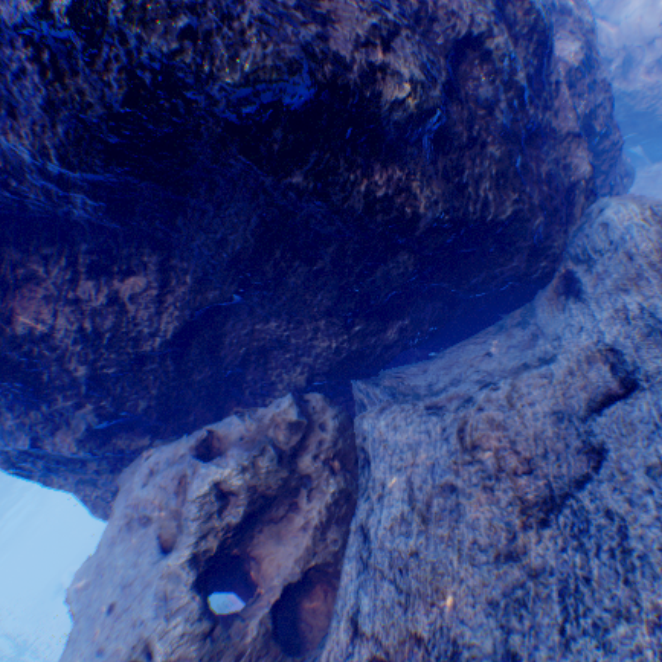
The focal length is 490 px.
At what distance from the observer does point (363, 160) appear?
10.6ft

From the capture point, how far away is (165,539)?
424 centimetres

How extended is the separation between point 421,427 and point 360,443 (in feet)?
2.08

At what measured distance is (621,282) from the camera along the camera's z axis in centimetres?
376

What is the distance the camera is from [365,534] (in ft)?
12.8

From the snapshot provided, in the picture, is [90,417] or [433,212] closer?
[433,212]

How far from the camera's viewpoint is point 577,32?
6.37 meters

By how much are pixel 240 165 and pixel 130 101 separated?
2.33 feet

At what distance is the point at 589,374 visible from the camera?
3.48 metres

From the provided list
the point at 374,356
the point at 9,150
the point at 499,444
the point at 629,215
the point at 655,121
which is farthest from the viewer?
the point at 655,121

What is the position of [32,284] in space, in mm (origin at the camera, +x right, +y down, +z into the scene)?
(-2133, -343, 3844)

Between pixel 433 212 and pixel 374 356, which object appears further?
pixel 374 356

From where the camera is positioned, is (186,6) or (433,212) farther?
(433,212)

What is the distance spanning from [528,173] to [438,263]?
44.4 inches

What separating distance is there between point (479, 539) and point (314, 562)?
1.62 meters

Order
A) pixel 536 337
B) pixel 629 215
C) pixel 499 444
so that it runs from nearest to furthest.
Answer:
pixel 499 444 < pixel 629 215 < pixel 536 337

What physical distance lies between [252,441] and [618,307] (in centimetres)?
328

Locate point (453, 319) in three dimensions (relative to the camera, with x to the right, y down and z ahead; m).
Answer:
(1.46, -0.14, 5.60)

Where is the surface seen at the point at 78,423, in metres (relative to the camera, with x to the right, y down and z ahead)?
(-2.24, 0.83, 4.76)

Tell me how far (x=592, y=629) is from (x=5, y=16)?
386cm

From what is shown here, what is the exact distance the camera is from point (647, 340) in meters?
3.27

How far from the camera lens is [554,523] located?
2872 millimetres

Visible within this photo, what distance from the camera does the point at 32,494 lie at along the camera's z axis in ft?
159
